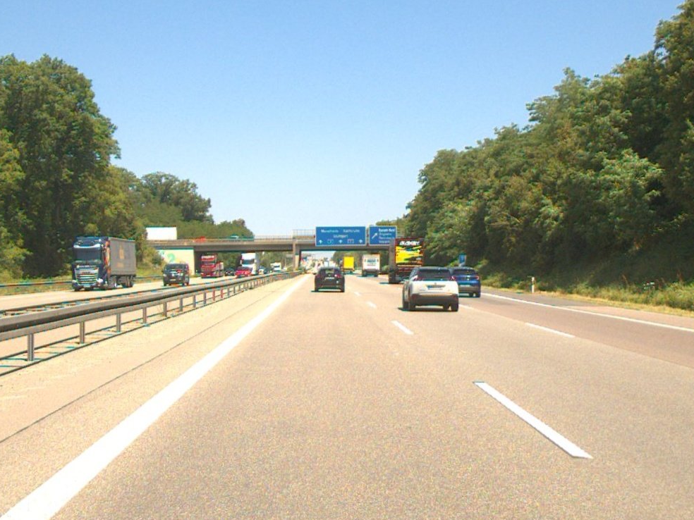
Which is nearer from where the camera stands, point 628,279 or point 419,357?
point 419,357

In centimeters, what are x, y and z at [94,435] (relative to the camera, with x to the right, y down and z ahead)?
(-224, 149, 1011)

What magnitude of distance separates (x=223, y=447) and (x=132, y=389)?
14.9 ft

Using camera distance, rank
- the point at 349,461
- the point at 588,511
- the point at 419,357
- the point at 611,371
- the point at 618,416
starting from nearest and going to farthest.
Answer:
the point at 588,511 → the point at 349,461 → the point at 618,416 → the point at 611,371 → the point at 419,357

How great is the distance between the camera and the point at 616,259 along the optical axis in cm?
6788

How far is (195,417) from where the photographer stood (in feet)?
37.7

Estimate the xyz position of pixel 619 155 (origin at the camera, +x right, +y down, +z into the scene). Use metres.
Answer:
(16.92, -6.19, 70.71)

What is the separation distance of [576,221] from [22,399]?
2561 inches

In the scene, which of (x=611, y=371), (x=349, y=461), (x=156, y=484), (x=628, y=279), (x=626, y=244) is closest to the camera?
(x=156, y=484)

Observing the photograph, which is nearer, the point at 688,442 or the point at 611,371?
the point at 688,442

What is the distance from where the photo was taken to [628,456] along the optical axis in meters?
9.39

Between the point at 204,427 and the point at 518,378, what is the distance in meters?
6.30

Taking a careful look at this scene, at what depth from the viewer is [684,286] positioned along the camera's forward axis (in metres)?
48.6

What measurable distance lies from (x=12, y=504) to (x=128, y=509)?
2.53 feet

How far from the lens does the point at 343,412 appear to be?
12.0 meters

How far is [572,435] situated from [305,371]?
21.8 ft

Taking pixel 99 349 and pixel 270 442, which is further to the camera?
pixel 99 349

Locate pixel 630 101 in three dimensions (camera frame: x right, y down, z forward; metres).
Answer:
(18.37, -9.80, 73.88)

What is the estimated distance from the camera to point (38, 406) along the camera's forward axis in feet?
39.6

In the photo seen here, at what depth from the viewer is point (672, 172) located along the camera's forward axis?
61.4 m

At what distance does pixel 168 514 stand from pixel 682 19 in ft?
186

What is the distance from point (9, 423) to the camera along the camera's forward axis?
1084cm

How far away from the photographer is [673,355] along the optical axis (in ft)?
66.3
